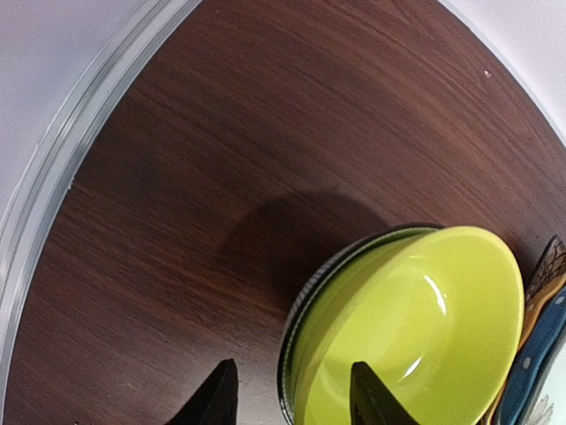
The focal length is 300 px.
- Hey, is the yellow-green bowl located at column 429, row 312 within 10cm of your fingertips right now? Answer yes or no.
= Yes.
